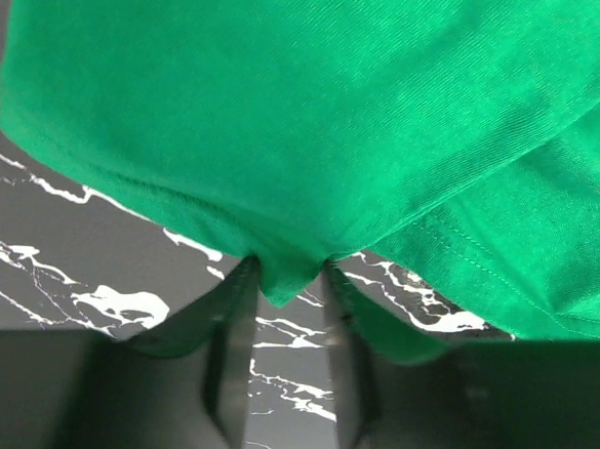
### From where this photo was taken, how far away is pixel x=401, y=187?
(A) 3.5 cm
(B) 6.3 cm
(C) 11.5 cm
(C)

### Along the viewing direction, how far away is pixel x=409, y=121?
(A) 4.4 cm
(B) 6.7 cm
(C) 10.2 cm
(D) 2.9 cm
(C)

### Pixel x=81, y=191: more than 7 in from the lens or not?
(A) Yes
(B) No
(B)

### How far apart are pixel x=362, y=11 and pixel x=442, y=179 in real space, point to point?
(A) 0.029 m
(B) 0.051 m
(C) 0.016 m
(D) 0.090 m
(B)

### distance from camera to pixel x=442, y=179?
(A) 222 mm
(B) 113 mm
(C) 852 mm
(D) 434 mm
(B)

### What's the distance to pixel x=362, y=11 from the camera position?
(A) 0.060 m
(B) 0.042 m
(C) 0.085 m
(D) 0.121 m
(C)

